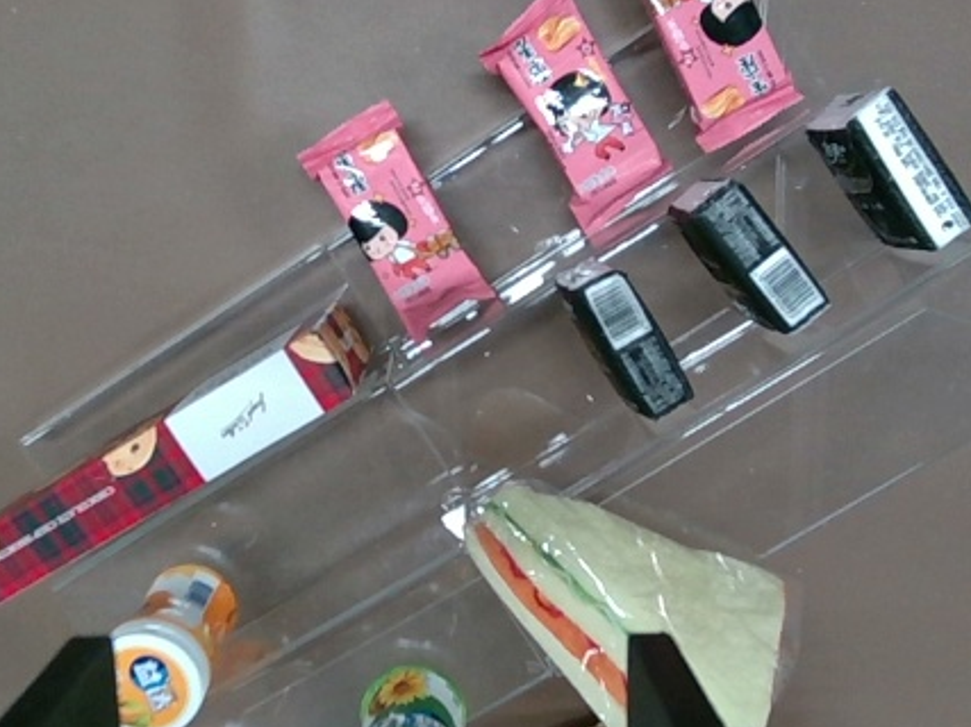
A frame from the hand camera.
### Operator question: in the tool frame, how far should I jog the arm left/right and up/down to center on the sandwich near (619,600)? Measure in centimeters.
8.2 centimeters right, 7.4 centimeters down

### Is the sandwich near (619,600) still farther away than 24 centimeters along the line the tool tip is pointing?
no

